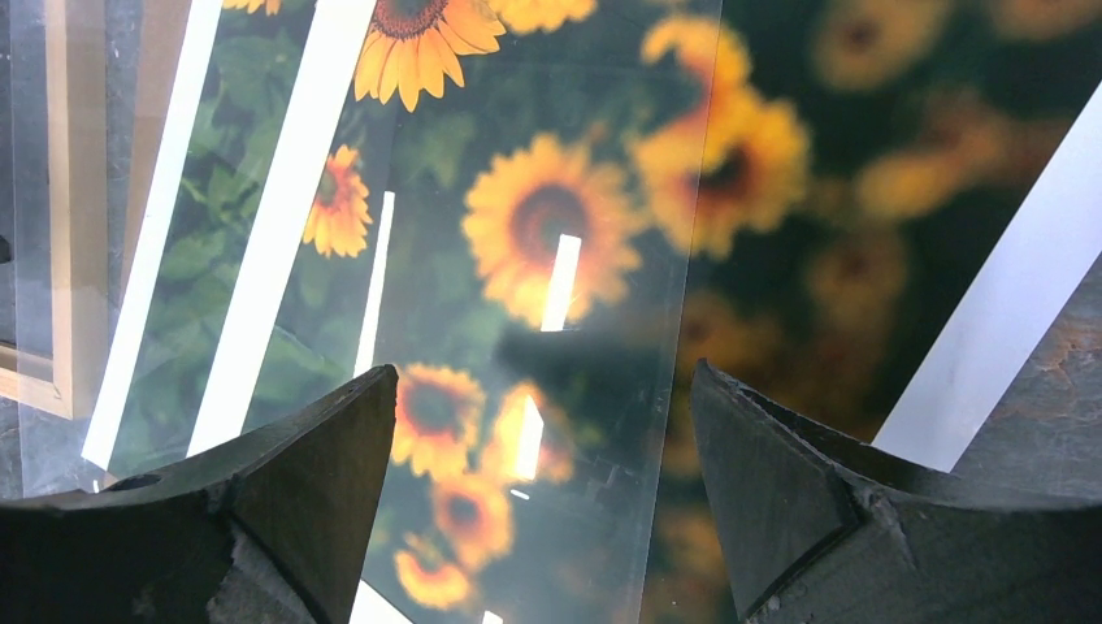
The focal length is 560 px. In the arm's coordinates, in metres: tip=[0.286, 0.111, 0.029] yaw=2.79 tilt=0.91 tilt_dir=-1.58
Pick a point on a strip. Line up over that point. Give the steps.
Strip: at (1046, 252)
Going straight down, the gripper lands at: (570, 366)
Error right in the picture ≈ 0.112 m
Error up in the picture ≈ 0.032 m
Picture right, in the arm's axes = (cos(yaw), sin(yaw)) = (cos(2.79), sin(2.79)) = (-0.939, 0.344)
Picture up, in the arm's axes = (-sin(yaw), cos(yaw)) = (-0.344, -0.939)
Move = error right × picture right + error up × picture up = 0.112 × (-0.939, 0.344) + 0.032 × (-0.344, -0.939) = (-0.116, 0.008) m
Target = tip + move = (0.286, 0.111) + (-0.116, 0.008) = (0.170, 0.119) m
Distance to move = √((-0.116)² + 0.008²) = 0.116 m
Lined up already (within 0.02 m)? 0.116 ≥ 0.02, so no
